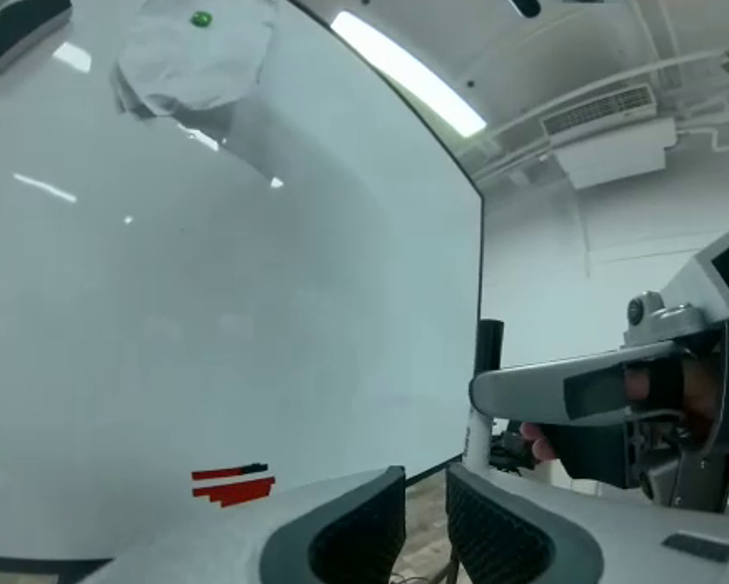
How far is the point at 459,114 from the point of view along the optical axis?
163.9cm

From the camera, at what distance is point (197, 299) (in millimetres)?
271

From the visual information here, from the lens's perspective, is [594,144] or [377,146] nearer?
[377,146]

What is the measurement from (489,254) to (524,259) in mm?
466

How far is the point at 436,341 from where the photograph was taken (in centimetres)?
56.7

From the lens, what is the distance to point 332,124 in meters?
0.43

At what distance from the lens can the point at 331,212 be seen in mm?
409

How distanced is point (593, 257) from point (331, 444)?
2.72 metres

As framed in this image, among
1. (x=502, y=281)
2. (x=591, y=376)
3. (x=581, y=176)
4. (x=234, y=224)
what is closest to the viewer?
(x=591, y=376)

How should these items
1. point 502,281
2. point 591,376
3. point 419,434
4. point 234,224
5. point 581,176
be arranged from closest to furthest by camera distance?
point 591,376, point 234,224, point 419,434, point 581,176, point 502,281

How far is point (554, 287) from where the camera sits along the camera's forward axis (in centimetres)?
207.3

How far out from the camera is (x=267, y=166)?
34.5 centimetres

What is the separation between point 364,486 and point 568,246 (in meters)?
2.90

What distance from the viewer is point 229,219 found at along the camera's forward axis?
30.5cm

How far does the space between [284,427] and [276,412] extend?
0.03m

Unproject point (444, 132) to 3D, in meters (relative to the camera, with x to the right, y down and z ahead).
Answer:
(0.682, -1.534, 2.180)

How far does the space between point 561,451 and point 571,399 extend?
57 millimetres

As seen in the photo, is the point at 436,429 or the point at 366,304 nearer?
the point at 366,304

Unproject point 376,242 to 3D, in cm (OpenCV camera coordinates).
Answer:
(2.0, -9.1, 47.0)

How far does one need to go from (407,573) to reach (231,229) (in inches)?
63.09

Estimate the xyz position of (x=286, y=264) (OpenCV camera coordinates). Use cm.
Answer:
(-10.6, -3.8, 35.0)

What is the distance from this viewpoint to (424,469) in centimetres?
47.9
